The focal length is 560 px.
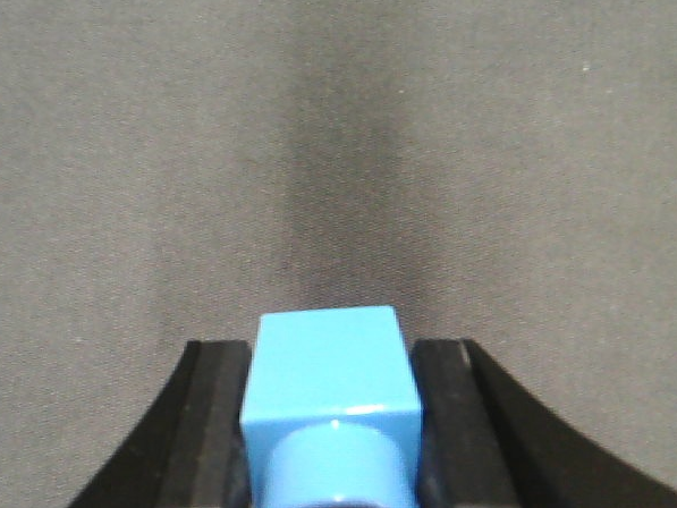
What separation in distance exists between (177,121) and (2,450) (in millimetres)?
172

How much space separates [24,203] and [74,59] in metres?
0.074

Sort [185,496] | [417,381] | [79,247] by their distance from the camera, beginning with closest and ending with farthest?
1. [185,496]
2. [417,381]
3. [79,247]

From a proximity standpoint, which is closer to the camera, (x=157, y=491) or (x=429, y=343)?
(x=157, y=491)

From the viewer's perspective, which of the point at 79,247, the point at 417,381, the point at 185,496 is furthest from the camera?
the point at 79,247

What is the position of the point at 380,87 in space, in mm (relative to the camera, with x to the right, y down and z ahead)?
(20, -81, 271)

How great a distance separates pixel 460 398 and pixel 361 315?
26mm

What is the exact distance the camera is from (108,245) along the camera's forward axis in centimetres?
26.6

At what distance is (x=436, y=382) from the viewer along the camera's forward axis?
94 millimetres

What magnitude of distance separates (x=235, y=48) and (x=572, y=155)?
0.560ft

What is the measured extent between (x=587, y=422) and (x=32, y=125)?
29.7 cm

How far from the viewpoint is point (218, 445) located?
0.267 feet

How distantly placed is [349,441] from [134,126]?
22.8cm

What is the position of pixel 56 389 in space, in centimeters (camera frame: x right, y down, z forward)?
(-13.1, 6.3, 26.2)

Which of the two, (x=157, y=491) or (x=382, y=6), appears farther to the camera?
(x=382, y=6)

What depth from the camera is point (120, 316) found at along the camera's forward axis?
264 millimetres

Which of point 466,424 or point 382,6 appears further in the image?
point 382,6

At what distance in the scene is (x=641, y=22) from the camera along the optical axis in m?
0.274

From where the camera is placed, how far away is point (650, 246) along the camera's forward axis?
0.884ft

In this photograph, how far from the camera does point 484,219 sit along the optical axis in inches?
10.64

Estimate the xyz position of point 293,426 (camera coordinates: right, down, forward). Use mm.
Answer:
(-7, 26, 86)

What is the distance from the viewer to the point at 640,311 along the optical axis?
268 millimetres

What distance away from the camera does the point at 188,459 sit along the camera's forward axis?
0.079m
